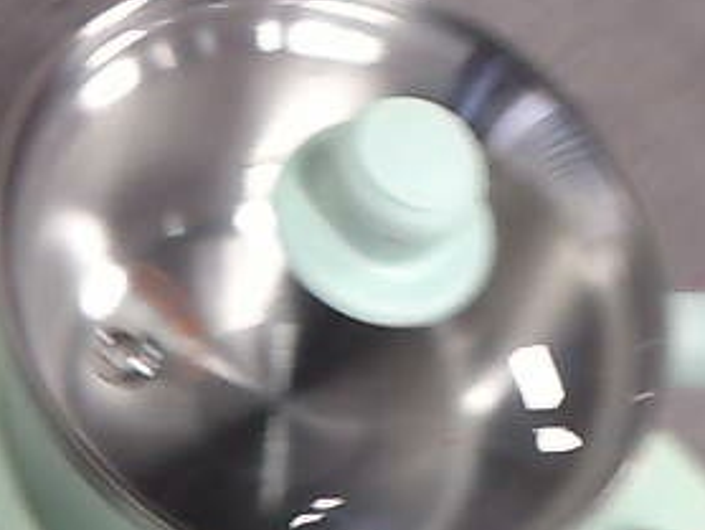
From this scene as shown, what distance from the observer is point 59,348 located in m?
0.243

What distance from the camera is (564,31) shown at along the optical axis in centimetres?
51.9

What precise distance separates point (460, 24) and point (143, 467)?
0.143 metres

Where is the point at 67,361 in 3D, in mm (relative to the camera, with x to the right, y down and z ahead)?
(-59, 20, 242)

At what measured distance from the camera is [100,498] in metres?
0.234

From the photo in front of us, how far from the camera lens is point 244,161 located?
27.3 centimetres

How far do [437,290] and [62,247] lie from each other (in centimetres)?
8.2

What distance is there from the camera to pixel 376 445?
0.803 feet

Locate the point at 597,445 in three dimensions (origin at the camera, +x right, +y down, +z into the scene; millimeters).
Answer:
(57, 41, 261)

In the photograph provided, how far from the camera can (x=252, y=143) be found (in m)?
0.275

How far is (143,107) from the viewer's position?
0.271m

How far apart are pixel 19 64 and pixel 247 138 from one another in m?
0.191

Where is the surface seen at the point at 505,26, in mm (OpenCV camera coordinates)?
(67, -103, 511)

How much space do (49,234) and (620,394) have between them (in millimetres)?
134

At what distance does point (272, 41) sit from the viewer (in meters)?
0.287

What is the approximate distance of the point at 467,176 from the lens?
0.232 meters
